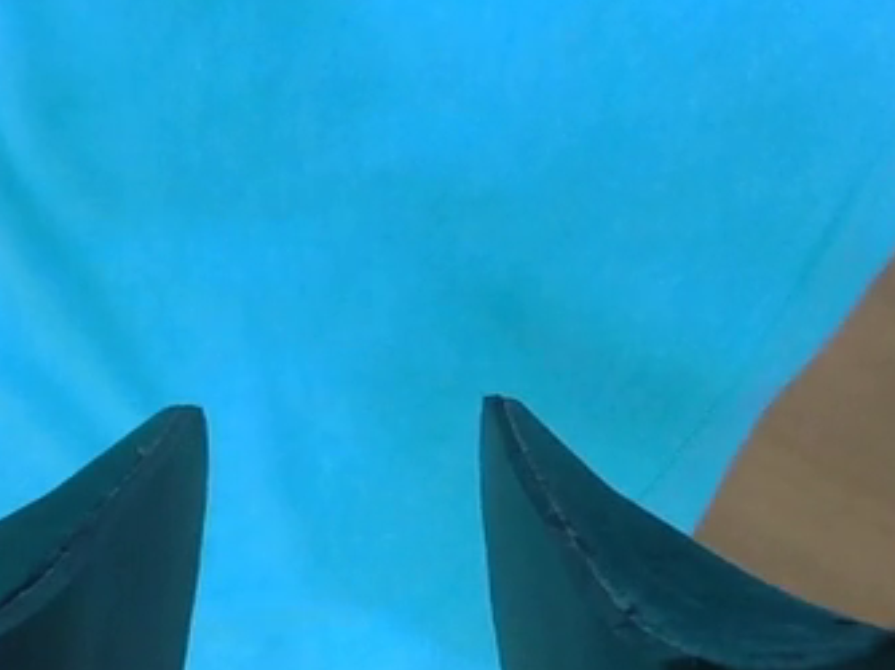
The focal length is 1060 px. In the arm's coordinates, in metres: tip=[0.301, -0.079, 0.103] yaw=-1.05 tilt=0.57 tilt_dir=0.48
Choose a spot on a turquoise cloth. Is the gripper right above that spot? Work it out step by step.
Turquoise cloth: pixel (322, 41)
Where the gripper would land: (346, 272)
Offset right in the image ≈ -0.003 m
Offset up in the image ≈ 0.048 m
Image right, in the arm's axes = (cos(yaw), sin(yaw)) = (cos(-1.05), sin(-1.05)) = (0.498, -0.867)
Image up, in the arm's axes = (-sin(yaw), cos(yaw)) = (0.867, 0.498)
Move = offset right × image right + offset up × image up = -0.003 × (0.498, -0.867) + 0.048 × (0.867, 0.498) = (0.040, 0.027) m
Target = tip + move = (0.301, -0.079) + (0.040, 0.027) = (0.341, -0.052) m
Length of the move = √(0.040² + 0.027²) = 0.048 m
Lined up (within 0.02 m)? 0.048 ≥ 0.02, so no
